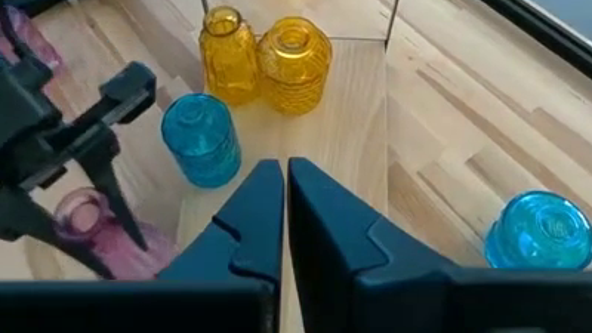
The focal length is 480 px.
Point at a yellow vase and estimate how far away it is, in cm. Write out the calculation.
Location: (295, 51)
Edge pixels: (259, 65), (329, 65)
Apparent span = 329 - 259 = 70 px
Real span ~ 6.5 cm
Depth = focal length * real span / apparent span = 480 * 6.5 / 70 = 44.6 cm
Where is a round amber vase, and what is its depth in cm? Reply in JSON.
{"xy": [225, 39], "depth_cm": 44.8}
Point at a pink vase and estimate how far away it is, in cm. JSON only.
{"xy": [88, 224], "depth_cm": 29.7}
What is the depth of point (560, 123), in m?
0.515
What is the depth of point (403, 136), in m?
0.531
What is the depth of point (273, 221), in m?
0.073
